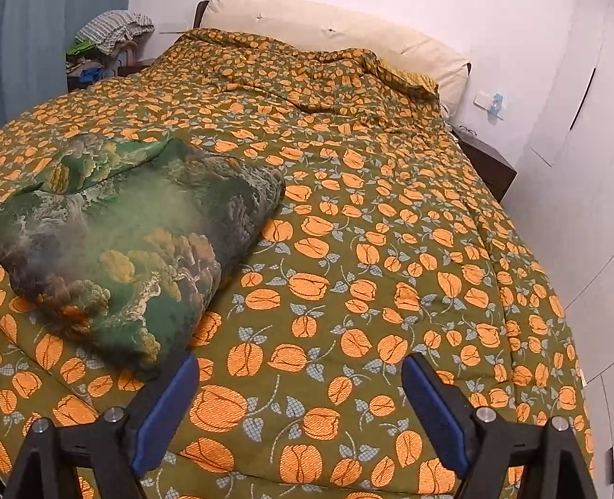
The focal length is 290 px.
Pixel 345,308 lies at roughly 35.2 centimetres from the camera.
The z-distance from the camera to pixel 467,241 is 52.5 centimetres.
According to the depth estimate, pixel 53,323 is 19.8 centimetres from the camera.
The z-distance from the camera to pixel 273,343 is 29.3 centimetres.
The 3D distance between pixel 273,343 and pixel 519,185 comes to 201.8 centimetres.
